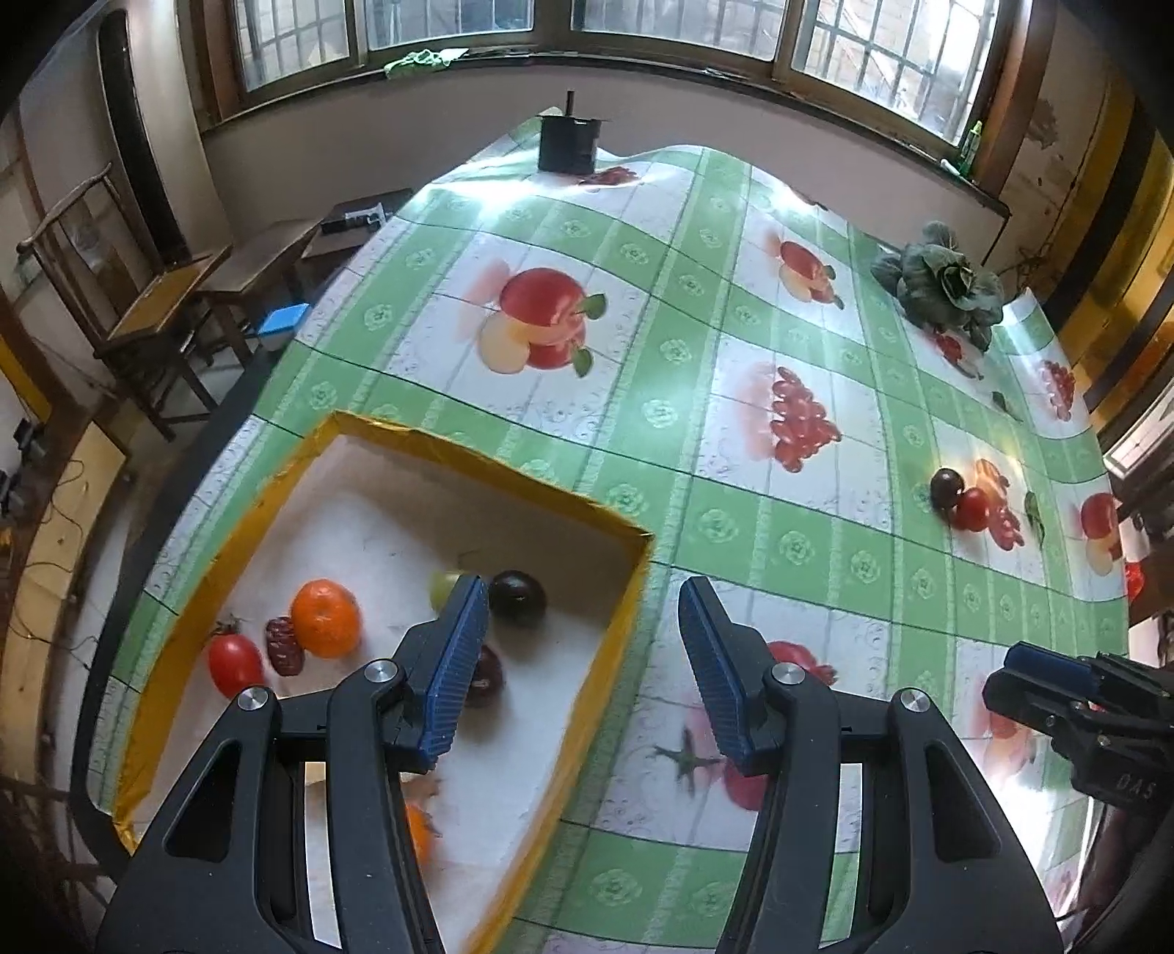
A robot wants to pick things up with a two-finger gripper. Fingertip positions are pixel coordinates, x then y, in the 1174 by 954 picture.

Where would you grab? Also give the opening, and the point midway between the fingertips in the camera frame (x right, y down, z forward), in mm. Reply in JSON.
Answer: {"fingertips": [[315, 677], [362, 575]], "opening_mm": 58, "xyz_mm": [-118, 71, 188]}

